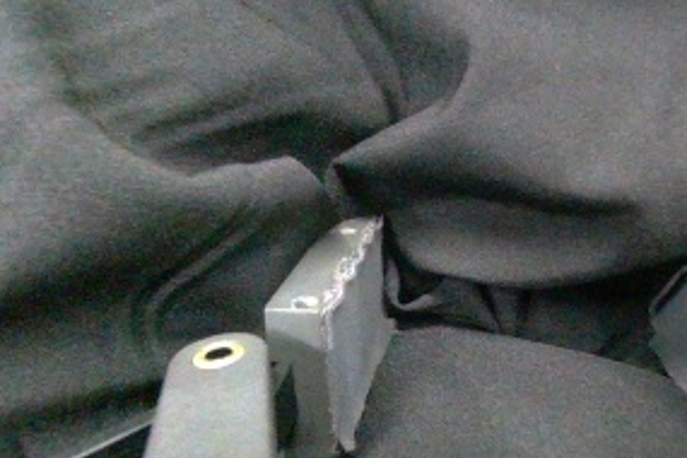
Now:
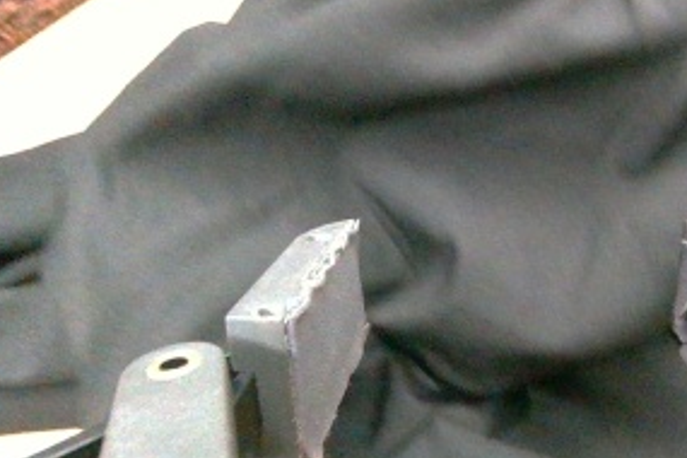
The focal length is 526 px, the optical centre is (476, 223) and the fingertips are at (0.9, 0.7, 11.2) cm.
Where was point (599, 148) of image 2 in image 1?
out of view
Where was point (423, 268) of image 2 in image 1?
[420, 83]
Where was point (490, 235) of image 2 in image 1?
[521, 50]
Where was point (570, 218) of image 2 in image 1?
[639, 41]
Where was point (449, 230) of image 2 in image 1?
[465, 36]
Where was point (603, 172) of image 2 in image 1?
out of view
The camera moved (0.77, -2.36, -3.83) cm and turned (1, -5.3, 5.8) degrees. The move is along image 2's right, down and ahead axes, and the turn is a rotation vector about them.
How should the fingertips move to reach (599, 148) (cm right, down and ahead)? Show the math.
Same point in image 1: out of view, so can't triangulate
Depth ≈ 10.2 cm
Right of the camera = (x - centre x) × depth / focal length = (599 - 476) × 10.2 / 526 = 2.4 cm
Down from the camera = (y - centre y) × depth / focal length = (148 - 223) × 10.2 / 526 = -1.5 cm
Offset = (right, down, depth) - fingertips = (2.4, -1.5, 10.2) - (0.9, 0.7, 11.2) = (1.5, -2.2, -1.0) cm
Is that point where the fingertips would close? no
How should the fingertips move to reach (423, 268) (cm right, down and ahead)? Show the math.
Same point in image 1: (420, 83)
Lens distortion: small
With the camera's turn undone = (420, 83) rotated by (-1, 5.3, -5.8) degrees = (456, 98)
Parallax in y = 98 - 268 = -170 px
Pixels from centre = 98 - 223 = -125 px
Depth = (focal length × move down - pixels from centre × move ahead) / parallax = (526 × (-2.36) - (-125) × (-3.83)) / (-170) = (-1241.36 - 478.75) / (-170) = -1720.11 / (-170) = 10.1 cm
Right of the camera = (x - centre x) × depth / focal length = (423 - 476) × 10.1 / 526 = -1.0 cm
Down from the camera = (y - centre y) × depth / focal length = (268 - 223) × 10.1 / 526 = 0.9 cm
Offset = (right, down, depth) - fingertips = (-1.0, 0.9, 10.1) - (0.9, 0.7, 11.2) = (-1.9, 0.2, -1.1) cm
Is that point where the fingertips would close? yes
